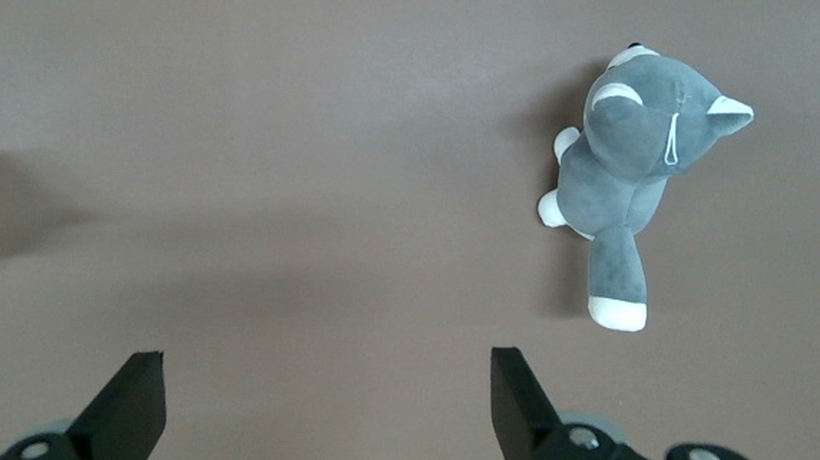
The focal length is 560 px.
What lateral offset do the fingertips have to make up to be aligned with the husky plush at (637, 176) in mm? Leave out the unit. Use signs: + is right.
267

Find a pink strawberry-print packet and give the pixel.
not in the image

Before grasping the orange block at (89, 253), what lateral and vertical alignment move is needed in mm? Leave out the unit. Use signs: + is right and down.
not in this picture

